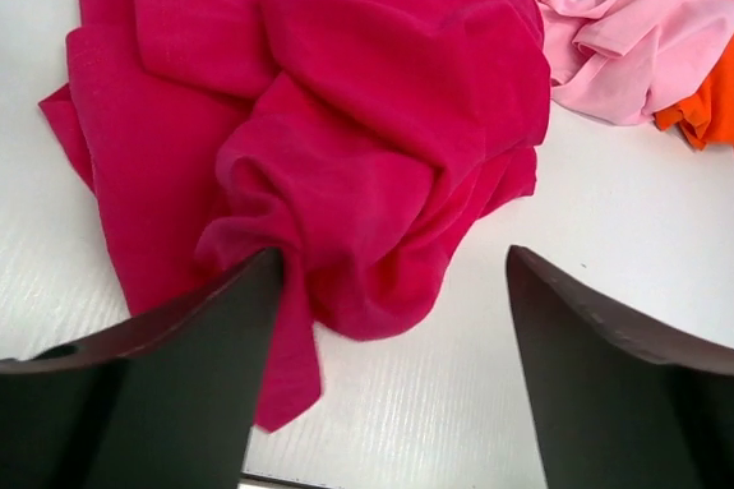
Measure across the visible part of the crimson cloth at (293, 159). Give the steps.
Actual size ≈ 29.4 cm
Edges: (53, 129), (532, 190)
Size in the image = √((532 − 53)² + (190 − 129)²) = 483 px
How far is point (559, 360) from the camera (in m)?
0.105
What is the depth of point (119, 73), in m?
0.254
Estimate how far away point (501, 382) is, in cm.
32.2
